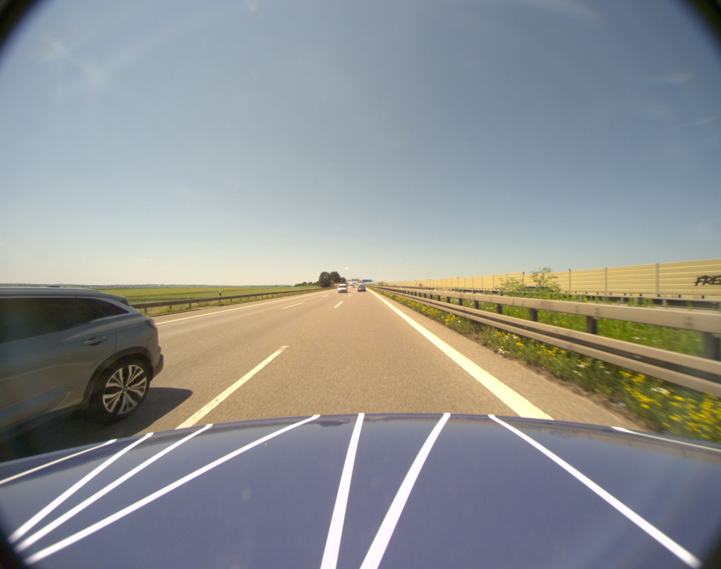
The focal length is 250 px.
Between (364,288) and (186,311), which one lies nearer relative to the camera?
(186,311)

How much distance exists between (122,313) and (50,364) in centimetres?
103

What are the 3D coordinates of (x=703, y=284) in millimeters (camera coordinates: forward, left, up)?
(20790, -28034, 246)

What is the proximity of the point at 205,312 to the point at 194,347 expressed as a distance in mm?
12287

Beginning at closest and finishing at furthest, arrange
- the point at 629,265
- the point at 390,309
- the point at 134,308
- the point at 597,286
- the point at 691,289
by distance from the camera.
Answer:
1. the point at 134,308
2. the point at 390,309
3. the point at 691,289
4. the point at 629,265
5. the point at 597,286

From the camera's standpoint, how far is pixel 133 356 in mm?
3219

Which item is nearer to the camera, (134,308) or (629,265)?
(134,308)

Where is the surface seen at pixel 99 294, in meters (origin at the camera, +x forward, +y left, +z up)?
(70.88, 73.54, -2.08)

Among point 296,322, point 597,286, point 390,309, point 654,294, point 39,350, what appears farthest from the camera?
point 597,286

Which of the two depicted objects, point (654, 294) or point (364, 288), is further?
point (364, 288)

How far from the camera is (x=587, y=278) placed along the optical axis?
104ft

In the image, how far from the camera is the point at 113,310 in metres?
3.25

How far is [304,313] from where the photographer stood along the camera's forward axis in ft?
50.4

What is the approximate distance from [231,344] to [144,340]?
4539 millimetres

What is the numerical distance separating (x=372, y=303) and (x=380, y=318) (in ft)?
27.7

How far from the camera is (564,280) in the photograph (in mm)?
35189

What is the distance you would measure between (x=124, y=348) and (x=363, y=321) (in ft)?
29.1

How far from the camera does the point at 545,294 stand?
23.4 ft

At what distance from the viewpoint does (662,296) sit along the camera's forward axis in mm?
23636

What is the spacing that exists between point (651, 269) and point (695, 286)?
3658 mm

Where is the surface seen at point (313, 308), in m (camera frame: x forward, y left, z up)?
(18.17, 3.45, -1.55)

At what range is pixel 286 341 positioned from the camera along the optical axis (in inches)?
308

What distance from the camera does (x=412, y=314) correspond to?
13231mm
